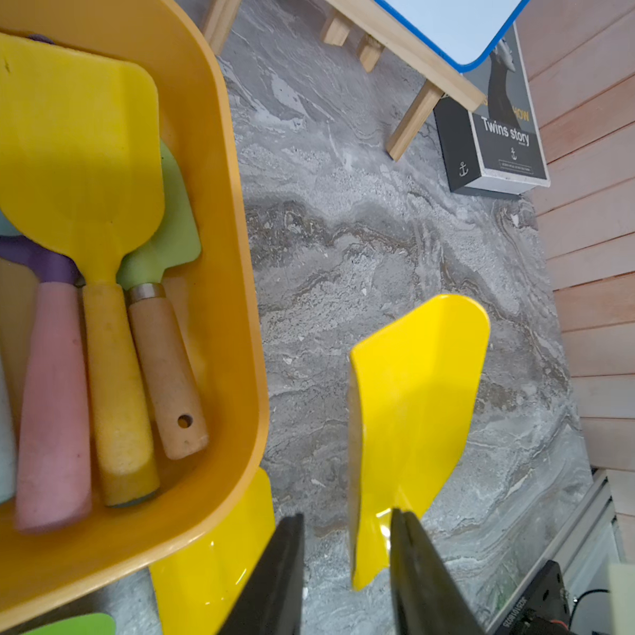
In the photo, is the wooden handle at (182, 426) right or left of the storage box at (492, 151)?
1: right
2: left
=> 2
In relation to the storage box at (492, 151), is the pink handle at (55, 472) right or left in the image?
1: left
2: right
=> 1
what move in the camera's directions, left/right, up/down and forward/back, gets the yellow shovel at (415, 366) to where the storage box at (492, 151) is?
1: 14.0 centimeters to the left, 19.4 centimeters down, 28.1 centimeters forward
2: 14.0 centimeters to the right, 19.4 centimeters down, 28.1 centimeters forward
3: 14.0 centimeters to the right, 19.4 centimeters up, 28.1 centimeters forward
4: 14.0 centimeters to the left, 19.4 centimeters up, 28.1 centimeters forward
=> 3
Toward the storage box at (492, 151): does the pink handle at (55, 472) go closer to the camera or farther from the camera?
1: closer
2: farther
=> 2
Determine whether the storage box at (492, 151) is down or up from the pink handle at (55, 472) in the image.
1: down
2: up
=> 2
To get to the storage box at (492, 151), does the wooden handle at (182, 426) need to travel up or down in the frame?
1: down
2: up
=> 2
Versus the wooden handle at (182, 426), is the storage box at (492, 151) closer or farther in camera depth?
1: closer
2: farther
=> 2
